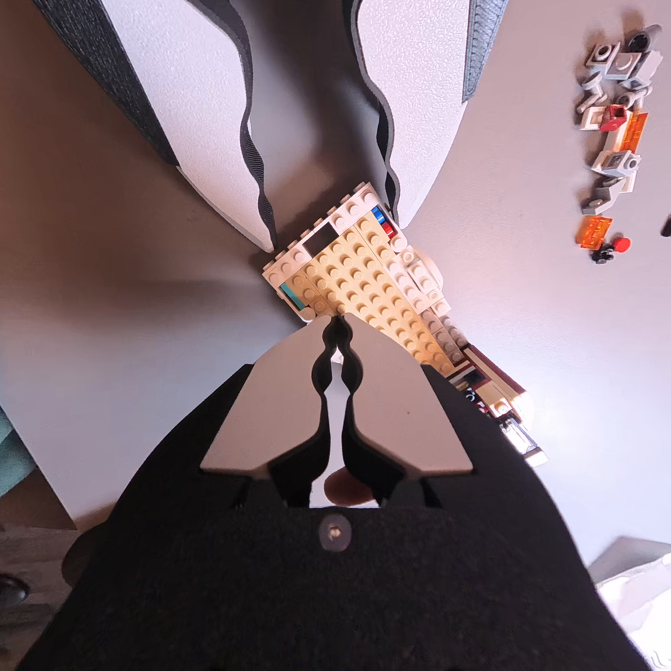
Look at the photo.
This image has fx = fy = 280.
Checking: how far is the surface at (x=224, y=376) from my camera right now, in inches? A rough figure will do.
7 inches.
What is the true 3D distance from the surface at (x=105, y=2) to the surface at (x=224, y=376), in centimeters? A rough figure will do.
15 centimeters.
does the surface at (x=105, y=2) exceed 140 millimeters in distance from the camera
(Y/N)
N.
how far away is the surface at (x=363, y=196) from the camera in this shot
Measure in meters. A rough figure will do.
0.13 meters.
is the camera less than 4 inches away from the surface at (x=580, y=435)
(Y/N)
N.
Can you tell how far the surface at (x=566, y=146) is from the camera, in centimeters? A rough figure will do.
14 centimeters.
